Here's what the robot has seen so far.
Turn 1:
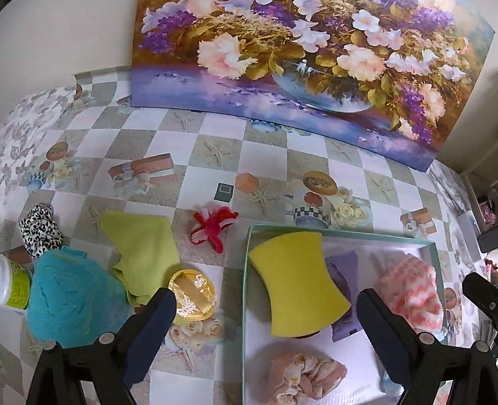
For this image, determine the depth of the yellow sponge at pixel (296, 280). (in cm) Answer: 19.3
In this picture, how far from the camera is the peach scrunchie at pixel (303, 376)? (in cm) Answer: 16.5
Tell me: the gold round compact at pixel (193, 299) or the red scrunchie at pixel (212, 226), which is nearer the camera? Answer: gold round compact
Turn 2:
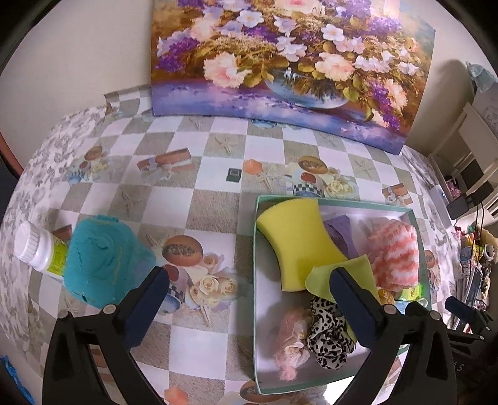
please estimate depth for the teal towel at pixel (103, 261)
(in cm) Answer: 12.3
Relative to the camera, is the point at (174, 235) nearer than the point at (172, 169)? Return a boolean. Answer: true
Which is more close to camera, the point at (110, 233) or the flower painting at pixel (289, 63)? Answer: point at (110, 233)
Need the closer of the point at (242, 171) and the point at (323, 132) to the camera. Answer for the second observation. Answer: point at (242, 171)
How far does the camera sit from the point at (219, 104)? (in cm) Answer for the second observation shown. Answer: 32.5
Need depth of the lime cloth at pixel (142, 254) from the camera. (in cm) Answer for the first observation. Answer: 21.9
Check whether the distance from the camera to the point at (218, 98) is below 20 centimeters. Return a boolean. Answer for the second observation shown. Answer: false
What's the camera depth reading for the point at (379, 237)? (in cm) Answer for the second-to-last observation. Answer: 25.6
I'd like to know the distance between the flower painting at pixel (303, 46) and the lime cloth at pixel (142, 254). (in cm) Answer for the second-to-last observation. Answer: 34.0
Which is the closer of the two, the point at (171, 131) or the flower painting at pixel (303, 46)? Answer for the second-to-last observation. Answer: flower painting at pixel (303, 46)
